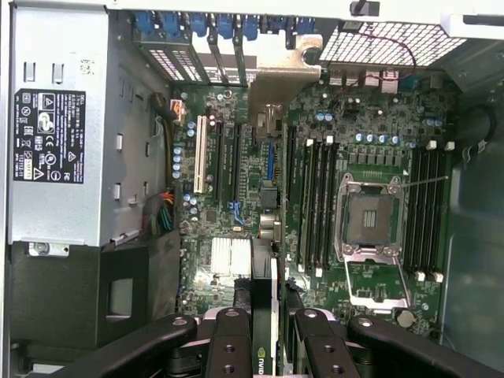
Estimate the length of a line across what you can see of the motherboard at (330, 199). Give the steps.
Physical span ≈ 30.7 cm
Endpoints: (179, 191), (447, 206)
Span in pixels = √((447 - 179)² + (206 - 191)²) = 268 px
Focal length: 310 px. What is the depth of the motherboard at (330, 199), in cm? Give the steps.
Depth = focal length · physical span / span in pixels = 310 · 30.7 / 268 = 35.5 cm
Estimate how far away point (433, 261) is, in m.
0.354
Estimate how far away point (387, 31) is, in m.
0.233
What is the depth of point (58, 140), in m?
0.214
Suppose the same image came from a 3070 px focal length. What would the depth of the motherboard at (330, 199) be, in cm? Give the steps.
Depth = focal length · physical span / span in pixels = 3070 · 30.7 / 268 = 351.7 cm
